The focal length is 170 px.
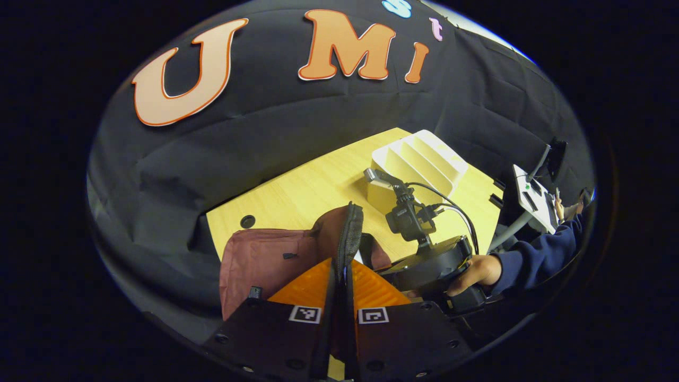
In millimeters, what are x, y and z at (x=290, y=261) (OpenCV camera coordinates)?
(-105, 165, 336)

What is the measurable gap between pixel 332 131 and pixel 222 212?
0.546 metres

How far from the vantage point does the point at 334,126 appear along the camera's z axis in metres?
0.604

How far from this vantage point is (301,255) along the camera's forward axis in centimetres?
35.0

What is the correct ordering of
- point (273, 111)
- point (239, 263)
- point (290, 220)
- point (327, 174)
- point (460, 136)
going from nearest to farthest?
1. point (239, 263)
2. point (273, 111)
3. point (290, 220)
4. point (327, 174)
5. point (460, 136)

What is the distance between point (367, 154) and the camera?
77.0 cm

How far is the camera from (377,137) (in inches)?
35.49

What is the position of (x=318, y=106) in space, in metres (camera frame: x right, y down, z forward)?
(-0.064, -0.321, 0.470)

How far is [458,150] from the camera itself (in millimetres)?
1037

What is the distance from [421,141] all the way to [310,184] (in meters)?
0.454

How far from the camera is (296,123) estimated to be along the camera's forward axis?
1.586 ft

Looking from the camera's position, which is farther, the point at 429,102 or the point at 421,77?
the point at 429,102

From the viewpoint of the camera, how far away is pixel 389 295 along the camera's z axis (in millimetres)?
81

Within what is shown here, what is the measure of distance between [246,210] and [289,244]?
27.0cm

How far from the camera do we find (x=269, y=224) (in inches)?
19.46

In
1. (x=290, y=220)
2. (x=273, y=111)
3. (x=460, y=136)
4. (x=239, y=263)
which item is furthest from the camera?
(x=460, y=136)

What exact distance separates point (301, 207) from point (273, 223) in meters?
0.109

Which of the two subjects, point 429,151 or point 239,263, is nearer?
point 239,263

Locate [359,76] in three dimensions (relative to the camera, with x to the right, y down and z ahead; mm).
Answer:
(73, -453, 436)

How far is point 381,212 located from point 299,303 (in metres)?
0.496

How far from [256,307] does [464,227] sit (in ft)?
2.204

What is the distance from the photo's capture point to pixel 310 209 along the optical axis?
1.775 feet

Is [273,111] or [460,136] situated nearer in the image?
[273,111]
